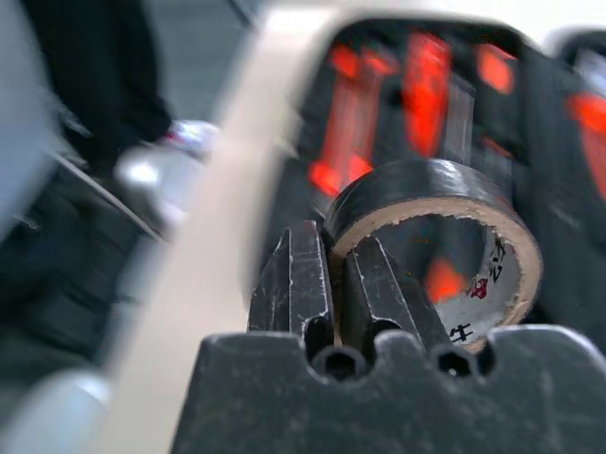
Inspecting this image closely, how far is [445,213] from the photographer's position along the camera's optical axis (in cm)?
7.9

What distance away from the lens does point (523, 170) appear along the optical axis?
201mm

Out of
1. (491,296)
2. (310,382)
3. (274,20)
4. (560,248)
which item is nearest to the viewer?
(310,382)

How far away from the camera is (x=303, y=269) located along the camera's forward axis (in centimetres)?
7.2

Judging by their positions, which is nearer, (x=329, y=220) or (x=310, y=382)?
(x=310, y=382)

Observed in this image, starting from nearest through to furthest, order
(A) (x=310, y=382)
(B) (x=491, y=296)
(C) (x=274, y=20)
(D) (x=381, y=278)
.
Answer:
(A) (x=310, y=382)
(D) (x=381, y=278)
(B) (x=491, y=296)
(C) (x=274, y=20)

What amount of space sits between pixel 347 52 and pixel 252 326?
0.238m

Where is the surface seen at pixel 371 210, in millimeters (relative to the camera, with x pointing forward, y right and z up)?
(79, 14, 4)

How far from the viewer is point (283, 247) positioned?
0.265 feet

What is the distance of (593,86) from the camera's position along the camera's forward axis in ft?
0.715

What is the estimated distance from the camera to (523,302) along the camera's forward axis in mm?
89

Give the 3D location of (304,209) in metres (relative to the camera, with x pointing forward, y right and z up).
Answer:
(0.204, 0.001, 0.010)

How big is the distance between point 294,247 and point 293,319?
2.1cm

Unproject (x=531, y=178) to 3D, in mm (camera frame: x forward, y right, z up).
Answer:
(198, 120, 26)

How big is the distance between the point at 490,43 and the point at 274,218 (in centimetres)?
18.8

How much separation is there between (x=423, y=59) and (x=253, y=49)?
0.141 m

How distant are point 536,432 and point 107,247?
1.251 feet

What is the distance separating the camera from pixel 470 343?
94 millimetres

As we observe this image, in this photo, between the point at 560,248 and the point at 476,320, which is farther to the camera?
the point at 560,248

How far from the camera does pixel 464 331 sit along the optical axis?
0.328 feet

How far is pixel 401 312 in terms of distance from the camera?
64mm

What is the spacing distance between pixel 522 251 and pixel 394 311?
0.124ft

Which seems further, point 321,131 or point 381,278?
point 321,131
